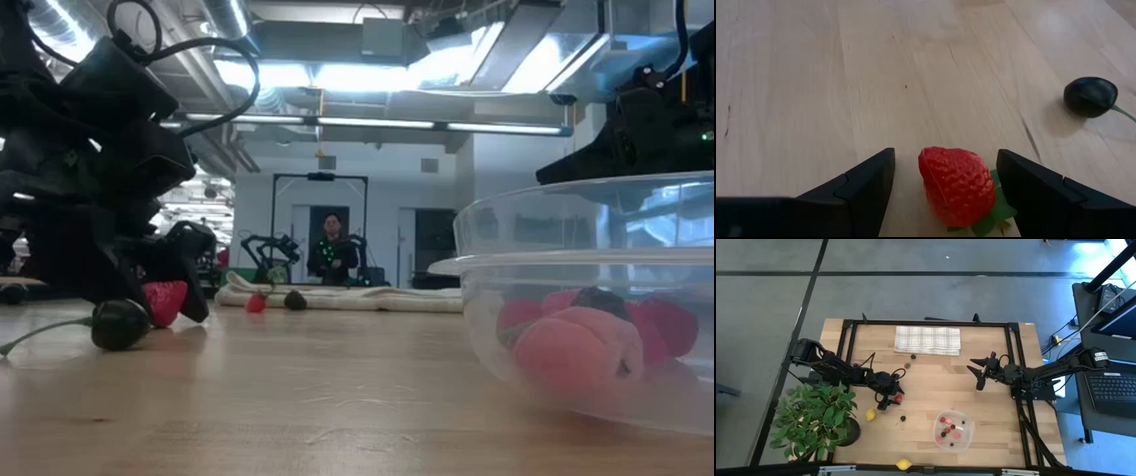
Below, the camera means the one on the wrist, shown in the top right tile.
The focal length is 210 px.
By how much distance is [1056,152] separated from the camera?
0.119 m

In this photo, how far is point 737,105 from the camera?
12.1 cm

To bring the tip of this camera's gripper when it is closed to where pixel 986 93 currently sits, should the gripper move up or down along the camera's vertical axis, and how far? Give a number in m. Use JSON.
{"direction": "up", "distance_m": 0.037}

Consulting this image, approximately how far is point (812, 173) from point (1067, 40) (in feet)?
0.645

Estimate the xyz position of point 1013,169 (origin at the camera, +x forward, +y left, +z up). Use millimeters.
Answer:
(89, -36, -21)

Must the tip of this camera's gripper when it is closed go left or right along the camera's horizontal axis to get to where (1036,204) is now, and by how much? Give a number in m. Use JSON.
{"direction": "right", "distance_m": 0.027}

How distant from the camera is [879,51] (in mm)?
147

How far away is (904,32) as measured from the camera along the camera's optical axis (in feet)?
0.519

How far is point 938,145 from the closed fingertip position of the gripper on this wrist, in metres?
0.011

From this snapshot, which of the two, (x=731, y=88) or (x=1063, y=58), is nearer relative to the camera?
(x=731, y=88)

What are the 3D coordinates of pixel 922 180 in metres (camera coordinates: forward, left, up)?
(0.109, 0.003, -0.030)

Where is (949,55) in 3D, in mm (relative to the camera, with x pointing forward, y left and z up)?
(149, -16, 46)

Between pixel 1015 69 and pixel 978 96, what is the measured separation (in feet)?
0.122

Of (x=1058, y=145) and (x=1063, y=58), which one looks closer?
(x=1058, y=145)

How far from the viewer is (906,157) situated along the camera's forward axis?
114 mm

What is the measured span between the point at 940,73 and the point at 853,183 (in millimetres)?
96

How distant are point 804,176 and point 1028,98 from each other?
0.450 ft

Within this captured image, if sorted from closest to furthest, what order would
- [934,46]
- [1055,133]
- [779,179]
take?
[779,179] < [1055,133] < [934,46]

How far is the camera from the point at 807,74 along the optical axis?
13.5 centimetres

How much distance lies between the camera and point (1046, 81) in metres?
0.143

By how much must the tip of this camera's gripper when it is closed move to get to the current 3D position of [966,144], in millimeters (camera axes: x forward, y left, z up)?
(9, -12, 6)

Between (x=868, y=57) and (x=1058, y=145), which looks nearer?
(x=1058, y=145)

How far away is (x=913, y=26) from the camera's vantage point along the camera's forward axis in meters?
0.162

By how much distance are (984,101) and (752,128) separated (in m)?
0.134

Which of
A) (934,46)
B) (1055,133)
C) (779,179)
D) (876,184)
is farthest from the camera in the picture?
(934,46)

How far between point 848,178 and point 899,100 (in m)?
0.067

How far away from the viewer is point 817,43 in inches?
5.81
